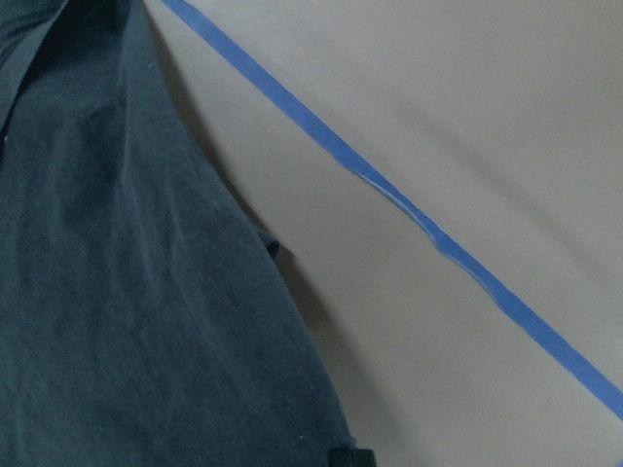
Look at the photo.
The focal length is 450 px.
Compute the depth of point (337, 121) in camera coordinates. 229 mm
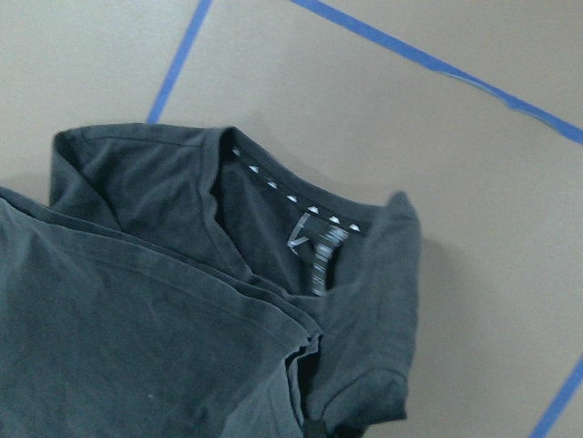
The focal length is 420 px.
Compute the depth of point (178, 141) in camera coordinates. 348 mm
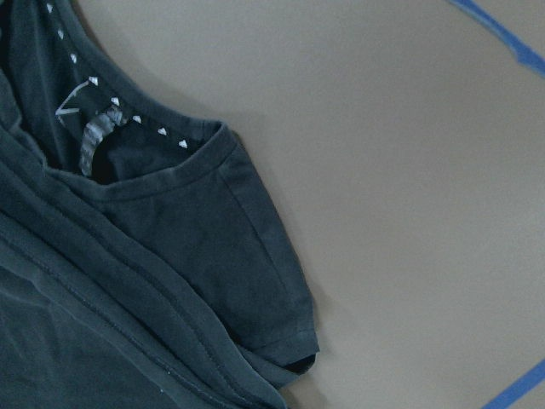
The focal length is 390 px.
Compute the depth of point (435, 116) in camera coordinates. 230 mm
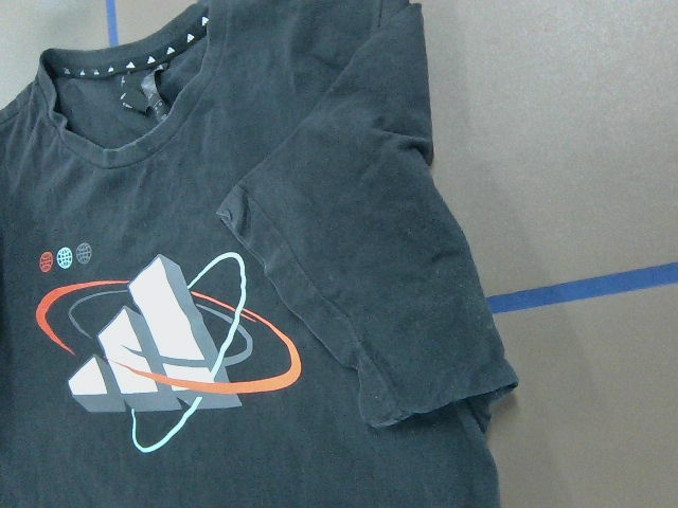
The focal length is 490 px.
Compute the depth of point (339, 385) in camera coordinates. 296 mm
